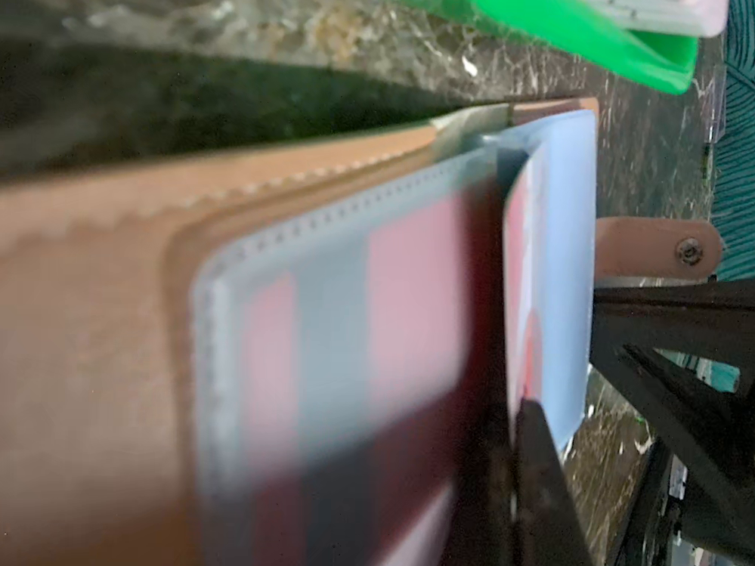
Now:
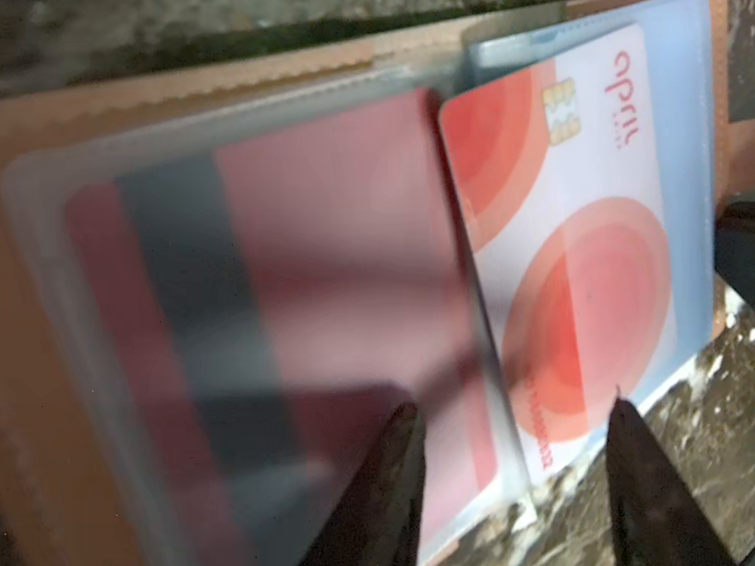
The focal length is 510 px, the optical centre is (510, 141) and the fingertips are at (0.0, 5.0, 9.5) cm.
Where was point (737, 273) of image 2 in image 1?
[603, 354]
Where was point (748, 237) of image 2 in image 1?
[614, 320]
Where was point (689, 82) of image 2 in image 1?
[586, 185]
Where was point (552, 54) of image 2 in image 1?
[530, 153]
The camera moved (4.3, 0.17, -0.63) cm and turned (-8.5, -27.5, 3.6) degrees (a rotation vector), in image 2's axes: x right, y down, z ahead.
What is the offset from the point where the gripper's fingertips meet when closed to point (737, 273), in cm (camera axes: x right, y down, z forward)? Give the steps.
Match in image 1: (603, 354)
Lens distortion: small
Corrected for the turn = (603, 354) rotated by (8.5, 27.5, -3.6) degrees = (906, 292)
Shift in x = 906 − 737 = 169 px
Pixels from centre = 906 − 510 = 396 px
Depth = (focal length × move right − pixels from centre × move ahead) / shift = (510 × 4.3 − 396 × (-0.63)) / 169 = (2193 − (-249.48)) / 169 = 2442.48 / 169 = 14.5 cm
Right of the camera ≈ 6.5 cm
Down from the camera ≈ 3.5 cm
Offset = (right, down, depth) − fingertips = (6.5, 3.5, 14.5) − (0.0, 5.0, 9.5) = (6.5, -1.5, 5.0) cm
Is that point where the fingertips would close? no
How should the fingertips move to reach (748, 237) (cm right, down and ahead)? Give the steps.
Match in image 1: (614, 320)
Lens distortion: small
Corrected for the turn = (614, 320) rotated by (8.5, 27.5, -3.6) degrees = (923, 255)
Shift in x = 923 − 748 = 175 px
Pixels from centre = 923 − 510 = 413 px
Depth = (focal length × move right − pixels from centre × move ahead) / shift = (510 × 4.3 − 413 × (-0.63)) / 175 = (2193 − (-260.19)) / 175 = 2453.19 / 175 = 14.0 cm
Right of the camera ≈ 6.6 cm
Down from the camera ≈ 2.5 cm
Offset = (right, down, depth) − fingertips = (6.6, 2.5, 14.0) − (0.0, 5.0, 9.5) = (6.6, -2.5, 4.5) cm
Is that point where the fingertips would close? no
